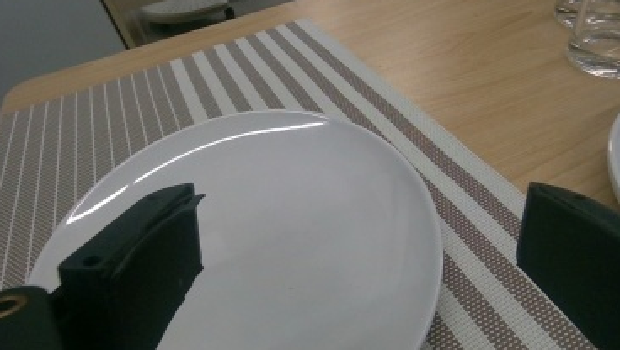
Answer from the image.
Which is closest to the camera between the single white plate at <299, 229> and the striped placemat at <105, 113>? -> single white plate
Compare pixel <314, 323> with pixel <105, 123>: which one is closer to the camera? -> pixel <314, 323>
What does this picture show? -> An empty white plate sits on a striped placemat on a wooden table, with dark gripper fingers in the foreground and some clear glass at the upper right.
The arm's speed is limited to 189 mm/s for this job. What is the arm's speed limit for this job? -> The arm's speed limit is 189 mm/s.
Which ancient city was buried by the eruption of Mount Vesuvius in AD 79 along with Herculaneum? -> Pompeii was buried along with Herculaneum.
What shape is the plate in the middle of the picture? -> Round and fairly flat
